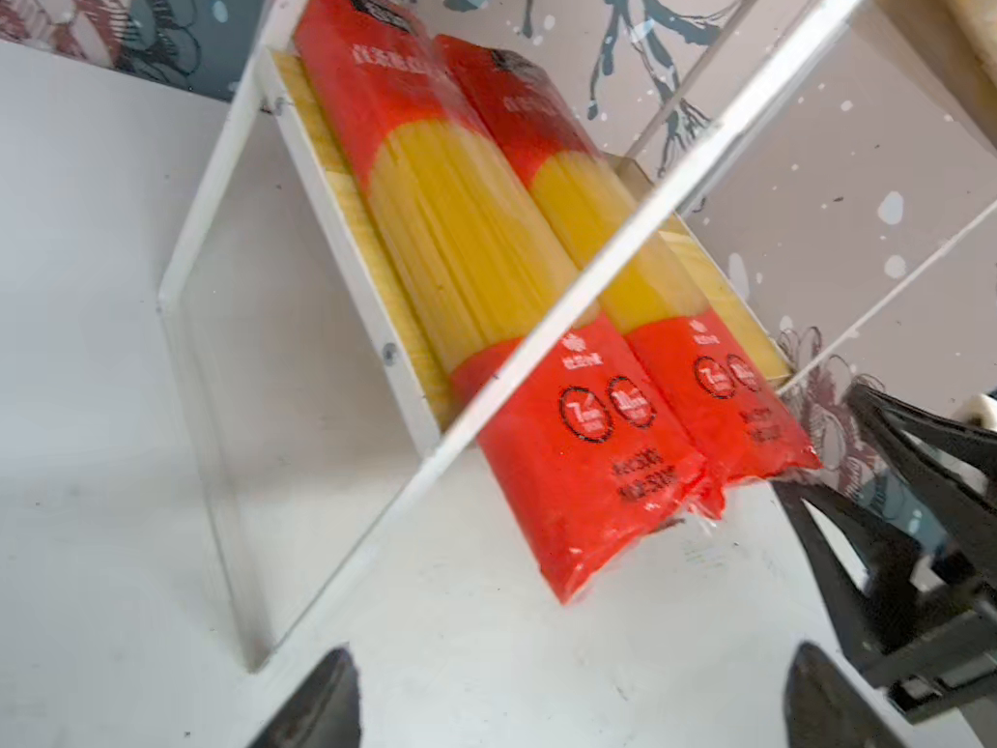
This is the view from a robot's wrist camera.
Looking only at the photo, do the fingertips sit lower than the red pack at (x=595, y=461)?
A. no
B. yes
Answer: B.
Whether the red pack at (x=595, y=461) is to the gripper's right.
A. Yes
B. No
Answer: A.
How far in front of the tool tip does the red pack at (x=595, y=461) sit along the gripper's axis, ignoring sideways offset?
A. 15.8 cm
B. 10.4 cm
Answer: B.
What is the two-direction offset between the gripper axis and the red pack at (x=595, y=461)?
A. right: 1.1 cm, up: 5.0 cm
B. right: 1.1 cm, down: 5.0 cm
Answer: B.
